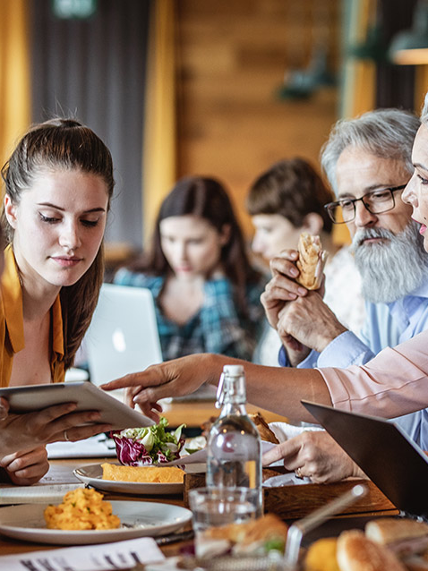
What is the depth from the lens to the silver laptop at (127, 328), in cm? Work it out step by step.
Edges: (105, 284), (105, 383)
Physical size across the line of sight ≈ 30.7 cm
Size in pixels = 383 − 284 = 99 px
Focal length ≈ 910 px
Distance = focal length × physical size ÷ size in pixels = 910 × 30.7 ÷ 99 = 282.2 cm
